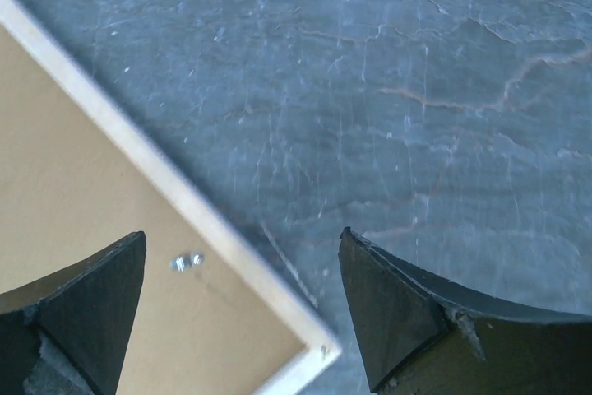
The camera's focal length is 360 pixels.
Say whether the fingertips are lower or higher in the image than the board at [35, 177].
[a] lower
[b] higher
a
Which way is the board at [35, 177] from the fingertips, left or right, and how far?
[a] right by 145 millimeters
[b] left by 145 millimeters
b
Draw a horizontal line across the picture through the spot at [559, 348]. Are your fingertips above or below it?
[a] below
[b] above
b
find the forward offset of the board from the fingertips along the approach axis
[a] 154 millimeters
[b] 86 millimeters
b
